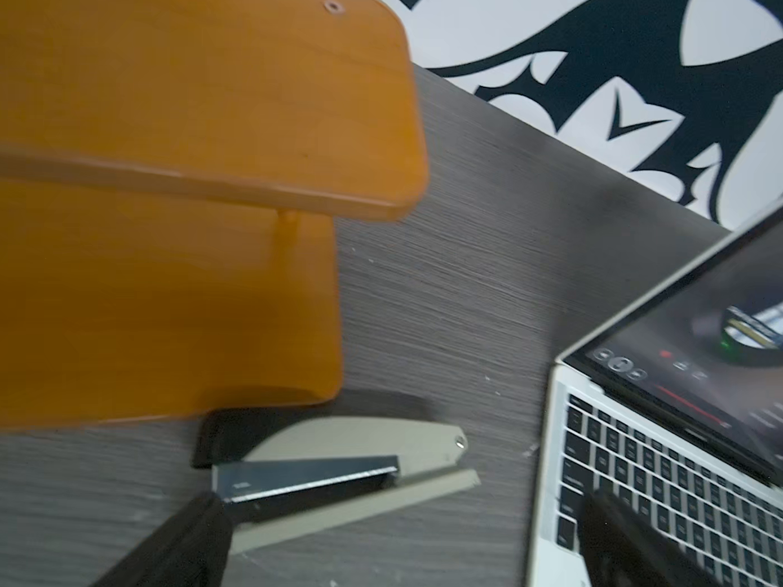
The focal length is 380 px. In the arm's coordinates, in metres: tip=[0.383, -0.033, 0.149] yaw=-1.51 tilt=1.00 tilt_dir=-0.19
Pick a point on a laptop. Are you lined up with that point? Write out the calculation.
Laptop: at (742, 398)
Spot straight below the gripper: (316, 512)
Error right in the image ~ 0.318 m
Error up in the image ~ 0.073 m
Image right, in the arm's axes = (cos(yaw), sin(yaw)) = (cos(-1.51), sin(-1.51)) = (0.061, -0.998)
Image up, in the arm's axes = (-sin(yaw), cos(yaw)) = (0.998, 0.061)
Move = error right * image right + error up * image up = 0.318 * (0.061, -0.998) + 0.073 * (0.998, 0.061) = (0.092, -0.313) m
Target = tip + move = (0.383, -0.033) + (0.092, -0.313) = (0.475, -0.346) m
Length of the move = sqrt(0.092**2 + (-0.313)**2) = 0.326 m
Lined up (within 0.02 m)? 0.326 >= 0.02, so no
